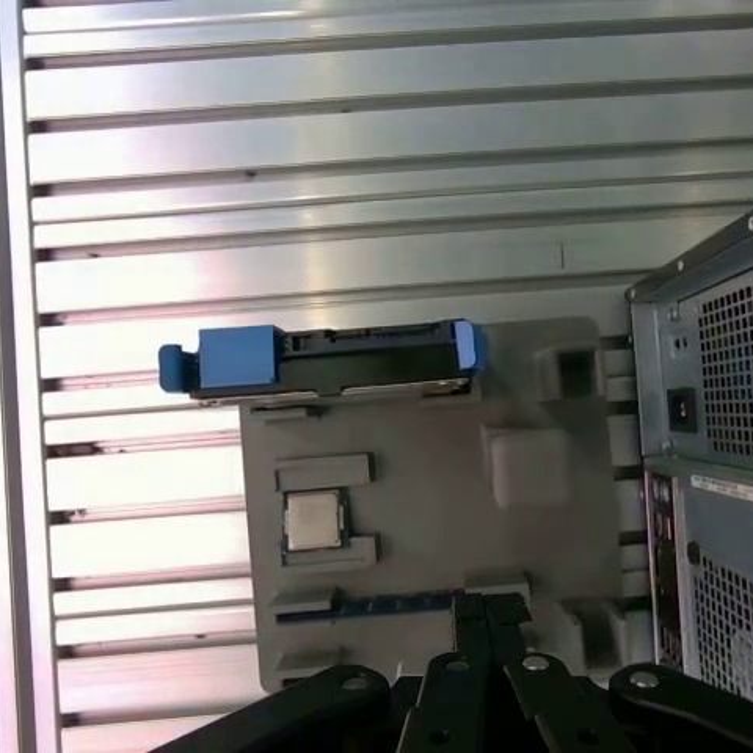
depth of the small chip at (314, 516)
[centimeters] Number only.
=> 35.7
The small chip at (314, 516) less wide than 5 cm? Answer yes or no.
=> Yes
